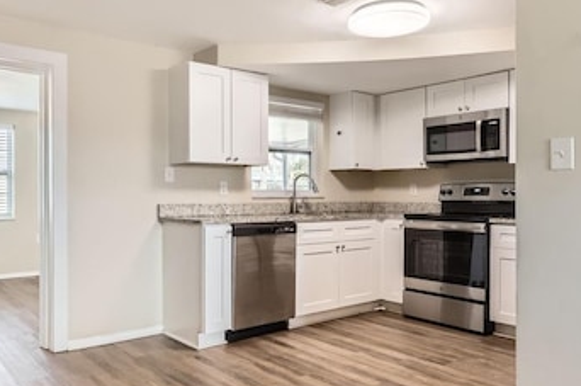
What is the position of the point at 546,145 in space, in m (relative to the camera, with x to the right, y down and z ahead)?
(0.99, -0.18, 2.08)

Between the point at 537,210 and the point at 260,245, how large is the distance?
2187mm

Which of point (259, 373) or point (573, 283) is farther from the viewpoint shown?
point (259, 373)

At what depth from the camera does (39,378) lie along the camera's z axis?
299 cm

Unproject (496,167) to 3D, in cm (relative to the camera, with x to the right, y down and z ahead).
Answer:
(177, -22, 458)

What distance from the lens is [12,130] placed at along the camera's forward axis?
6735mm

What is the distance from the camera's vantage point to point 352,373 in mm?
3154

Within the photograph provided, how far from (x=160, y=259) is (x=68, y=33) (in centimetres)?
179

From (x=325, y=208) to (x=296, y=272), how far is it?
3.86 ft

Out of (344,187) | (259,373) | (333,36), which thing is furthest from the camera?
(344,187)

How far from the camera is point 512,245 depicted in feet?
13.1

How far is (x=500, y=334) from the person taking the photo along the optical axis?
4.11 m

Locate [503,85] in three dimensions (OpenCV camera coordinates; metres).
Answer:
(1.70, -0.86, 4.26)

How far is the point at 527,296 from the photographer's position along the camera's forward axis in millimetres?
2148

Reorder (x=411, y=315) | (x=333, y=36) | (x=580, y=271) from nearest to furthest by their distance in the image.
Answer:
(x=580, y=271) → (x=333, y=36) → (x=411, y=315)

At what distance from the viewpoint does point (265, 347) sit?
3.68 meters

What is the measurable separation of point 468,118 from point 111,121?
2.88m

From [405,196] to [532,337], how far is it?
3.19m

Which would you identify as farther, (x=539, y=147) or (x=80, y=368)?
(x=80, y=368)

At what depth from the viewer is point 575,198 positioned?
2016mm

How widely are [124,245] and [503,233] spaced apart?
2.87m

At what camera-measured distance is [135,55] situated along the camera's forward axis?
12.7 ft

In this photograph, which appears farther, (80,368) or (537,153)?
(80,368)
